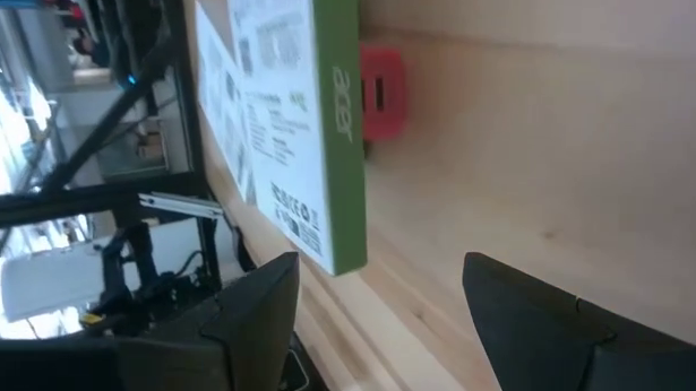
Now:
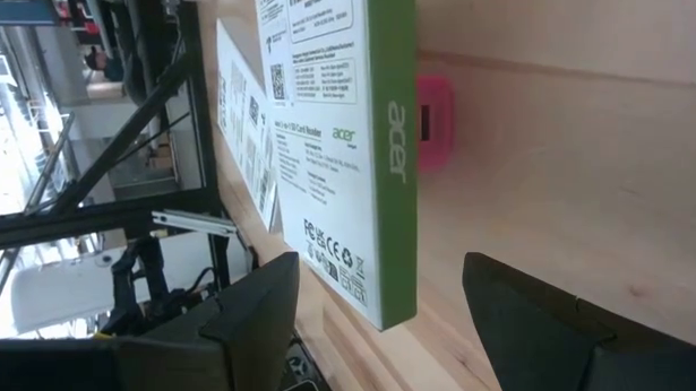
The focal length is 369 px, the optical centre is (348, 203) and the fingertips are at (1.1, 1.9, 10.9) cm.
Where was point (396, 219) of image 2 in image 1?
[344, 174]
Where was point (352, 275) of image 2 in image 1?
[309, 228]
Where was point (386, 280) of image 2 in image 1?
[337, 230]
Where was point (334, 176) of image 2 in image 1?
[292, 139]
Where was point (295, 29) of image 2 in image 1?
[257, 4]
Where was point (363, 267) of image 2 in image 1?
[317, 219]
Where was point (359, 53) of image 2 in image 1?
[305, 21]
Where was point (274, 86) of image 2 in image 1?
[243, 59]
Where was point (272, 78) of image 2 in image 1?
[240, 51]
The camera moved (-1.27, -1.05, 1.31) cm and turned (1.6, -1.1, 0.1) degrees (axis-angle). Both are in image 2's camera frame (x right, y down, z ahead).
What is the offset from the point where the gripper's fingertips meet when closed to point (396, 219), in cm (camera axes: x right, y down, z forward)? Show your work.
Same point in image 1: (344, 174)
Lens distortion: small
With the camera's turn undone = (344, 174) rotated by (-1.6, 1.1, -0.1) degrees = (351, 184)
Parallax in x = 351 - 396 = -45 px
Pixels from centre = 351 - 348 = 3 px
Depth = (focal length * move right - pixels from centre * move ahead) / parallax = (369 * (-1.27) - 3 * 1.31) / (-45) = (-468.63 - 3.93) / (-45) = -472.56 / (-45) = 10.5 cm
Right of the camera = (x - centre x) * depth / focal length = (396 - 348) * 10.5 / 369 = 1.4 cm
Down from the camera = (y - centre y) * depth / focal length = (219 - 203) * 10.5 / 369 = 0.5 cm
Offset = (right, down, depth) - fingertips = (1.4, 0.5, 10.5) - (1.1, 1.9, 10.9) = (0.3, -1.4, -0.4) cm
Between the fingers? maybe
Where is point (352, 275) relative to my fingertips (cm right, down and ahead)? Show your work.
Same point in image 1: (309, 228)
Lens distortion: small
With the camera's turn undone = (309, 228) rotated by (-1.6, 1.1, -0.1) degrees = (316, 238)
Parallax in y = 238 - 275 = -37 px
Pixels from centre = 238 - 203 = 35 px
Depth = (focal length * move down - pixels from centre * move ahead) / parallax = (369 * (-1.05) - 35 * 1.31) / (-37) = (-387.45 - 45.85) / (-37) = -433.3 / (-37) = 11.7 cm
Right of the camera = (x - centre x) * depth / focal length = (352 - 348) * 11.7 / 369 = 0.1 cm
Down from the camera = (y - centre y) * depth / focal length = (275 - 203) * 11.7 / 369 = 2.3 cm
Offset = (right, down, depth) - fingertips = (0.1, 2.3, 11.7) - (1.1, 1.9, 10.9) = (-1.0, 0.4, 0.8) cm
Between the fingers? maybe
